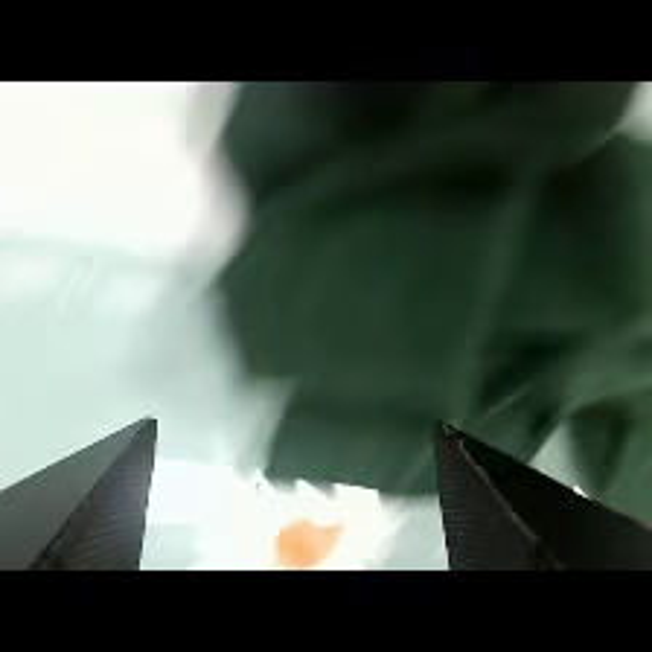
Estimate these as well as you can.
depth at the spot at (283, 225):
25.8 cm
the spot at (39, 106) camera distance:
20.3 cm
the spot at (243, 158) depth (from camera):
23.9 cm
